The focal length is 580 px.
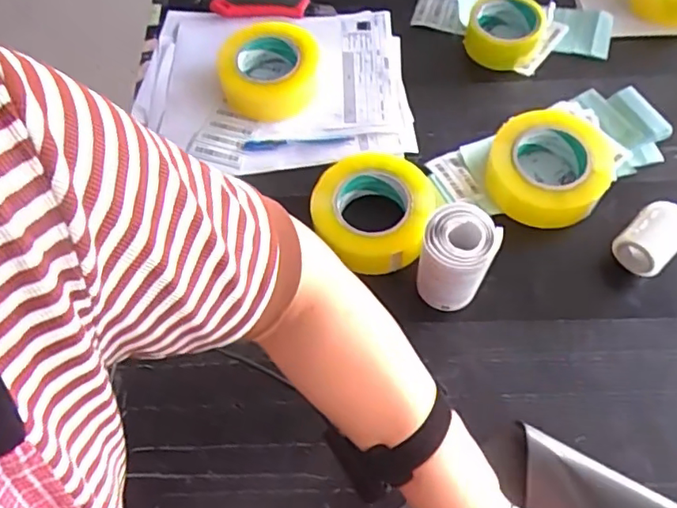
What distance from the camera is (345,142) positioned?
72.5cm

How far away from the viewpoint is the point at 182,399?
1.902 feet

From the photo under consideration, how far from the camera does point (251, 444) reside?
557mm

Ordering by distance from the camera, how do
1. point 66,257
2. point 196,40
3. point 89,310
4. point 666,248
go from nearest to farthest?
point 66,257 < point 89,310 < point 666,248 < point 196,40

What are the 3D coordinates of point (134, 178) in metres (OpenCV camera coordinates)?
(-0.092, -0.034, 0.264)

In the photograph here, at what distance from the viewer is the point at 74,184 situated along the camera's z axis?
9.14 inches

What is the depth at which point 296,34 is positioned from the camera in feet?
2.455

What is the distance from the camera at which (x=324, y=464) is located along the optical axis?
1.787 ft

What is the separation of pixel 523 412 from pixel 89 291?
0.435 m

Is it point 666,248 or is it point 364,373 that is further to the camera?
point 666,248

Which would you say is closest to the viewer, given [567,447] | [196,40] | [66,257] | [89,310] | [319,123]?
[66,257]

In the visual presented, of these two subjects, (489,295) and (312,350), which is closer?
(312,350)

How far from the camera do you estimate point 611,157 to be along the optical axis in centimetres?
67.6

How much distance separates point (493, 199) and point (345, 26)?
37.3cm

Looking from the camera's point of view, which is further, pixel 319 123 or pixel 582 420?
pixel 319 123

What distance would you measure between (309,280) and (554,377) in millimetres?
311

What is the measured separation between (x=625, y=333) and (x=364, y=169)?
12.57 inches

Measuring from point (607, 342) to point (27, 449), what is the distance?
52.1 centimetres

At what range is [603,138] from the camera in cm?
67.7

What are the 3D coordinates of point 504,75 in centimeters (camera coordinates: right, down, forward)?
(22.1, -23.7, 77.3)

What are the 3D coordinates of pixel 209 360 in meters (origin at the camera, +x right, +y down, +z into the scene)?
(-0.132, 0.109, 0.596)

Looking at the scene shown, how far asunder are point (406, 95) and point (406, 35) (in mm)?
117

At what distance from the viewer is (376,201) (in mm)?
680
